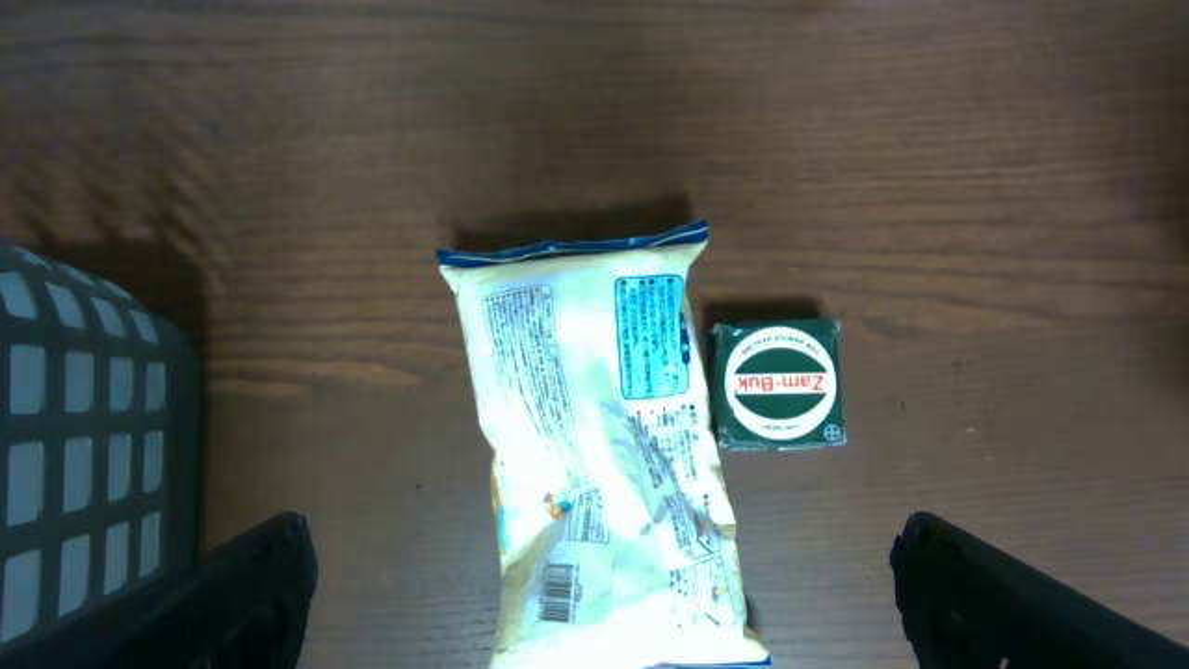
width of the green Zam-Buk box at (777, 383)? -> 6.2 cm
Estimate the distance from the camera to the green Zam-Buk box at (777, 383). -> 29.7 cm
